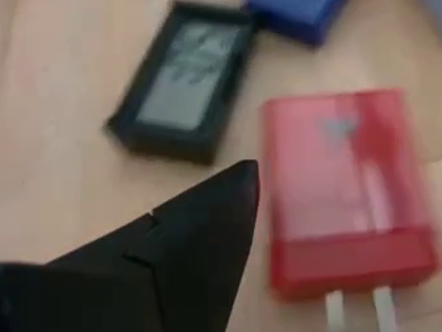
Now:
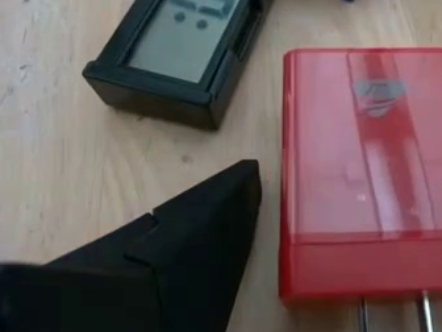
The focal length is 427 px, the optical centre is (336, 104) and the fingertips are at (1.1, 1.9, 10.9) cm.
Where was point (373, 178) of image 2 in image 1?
[338, 193]
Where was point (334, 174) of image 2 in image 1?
[308, 191]
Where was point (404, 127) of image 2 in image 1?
[359, 153]
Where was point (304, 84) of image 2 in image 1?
[279, 126]
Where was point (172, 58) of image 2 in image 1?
[173, 110]
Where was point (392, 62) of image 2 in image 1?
[347, 104]
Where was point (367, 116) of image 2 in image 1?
[330, 147]
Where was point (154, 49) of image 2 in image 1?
[157, 104]
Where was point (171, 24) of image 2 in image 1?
[170, 82]
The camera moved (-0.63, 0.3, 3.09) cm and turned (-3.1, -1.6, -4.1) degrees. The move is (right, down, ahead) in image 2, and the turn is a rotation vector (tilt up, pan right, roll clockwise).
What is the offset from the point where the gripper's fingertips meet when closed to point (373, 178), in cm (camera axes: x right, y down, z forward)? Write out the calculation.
Same point in image 1: (338, 193)
Lens distortion: small
With the camera's turn undone = (338, 193) rotated by (3.1, 1.6, 4.1) degrees = (344, 170)
Disparity in x = 344 - 373 = -29 px
Pixels from centre = 344 - 336 = 8 px
Depth = (focal length · move right - pixels from centre · move ahead) / disparity = (427 · (-0.63) - 8 · 3.09) / (-29) = (-269.01 - 24.72) / (-29) = -293.73 / (-29) = 10.1 cm
Right of the camera = (x - centre x) · depth / focal length = (373 - 336) · 10.1 / 427 = 0.9 cm
Down from the camera = (y - centre y) · depth / focal length = (178 - 104) · 10.1 / 427 = 1.8 cm
From the fingertips = (right, down, depth) - fingertips = (0.9, 1.8, 10.1) - (1.1, 1.9, 10.9) = (-0.2, -0.1, -0.8) cm
Between the fingers? yes
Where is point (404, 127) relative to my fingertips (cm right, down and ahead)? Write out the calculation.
Same point in image 1: (359, 153)
Lens distortion: small
With the camera's turn undone = (359, 153) rotated by (3.1, 1.6, 4.1) degrees = (368, 132)
Disparity in x = 368 - 404 = -36 px
Pixels from centre = 368 - 336 = 32 px
Depth = (focal length · move right - pixels from centre · move ahead) / disparity = (427 · (-0.63) - 32 · 3.09) / (-36) = (-269.01 - 98.88) / (-36) = -367.89 / (-36) = 10.2 cm
Right of the camera = (x - centre x) · depth / focal length = (404 - 336) · 10.2 / 427 = 1.6 cm
Down from the camera = (y - centre y) · depth / focal length = (127 - 104) · 10.2 / 427 = 0.5 cm
From the fingertips = (right, down, depth) - fingertips = (1.6, 0.5, 10.2) - (1.1, 1.9, 10.9) = (0.5, -1.4, -0.7) cm
Between the fingers? maybe
